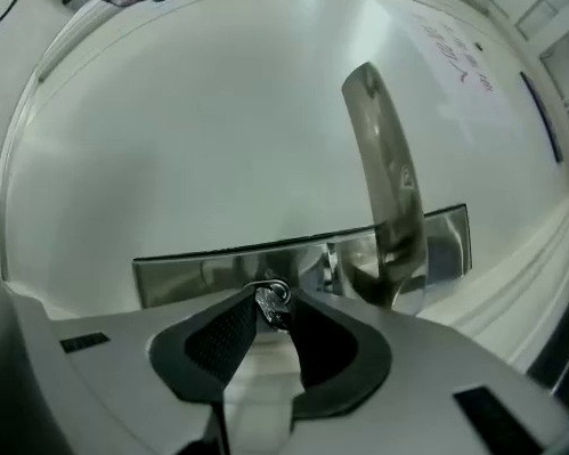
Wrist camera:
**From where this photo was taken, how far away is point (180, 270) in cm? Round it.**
13

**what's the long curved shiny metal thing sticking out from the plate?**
a door handle

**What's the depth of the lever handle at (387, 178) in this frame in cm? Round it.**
7

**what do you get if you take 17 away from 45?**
28

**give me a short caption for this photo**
gripper at a door's lock plate

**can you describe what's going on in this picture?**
a gripper with dark finger pads is right up against a white door, seen through a wide, distorted lens. its fingertips are at a key or small metal piece on a shiny metal plate, next to a curved lever handle. there's also a white sheet with red writing on the door.

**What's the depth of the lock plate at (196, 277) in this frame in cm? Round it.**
13

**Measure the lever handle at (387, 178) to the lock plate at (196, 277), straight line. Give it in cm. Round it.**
15

